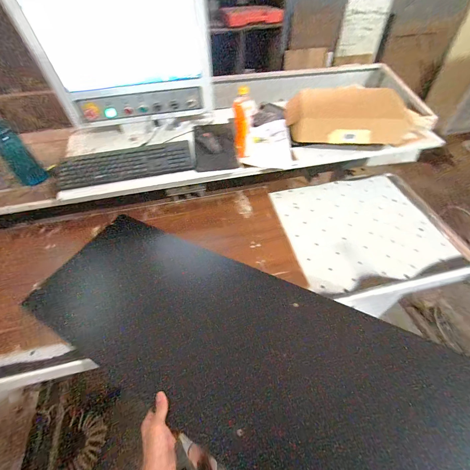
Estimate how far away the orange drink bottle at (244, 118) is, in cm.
85.7
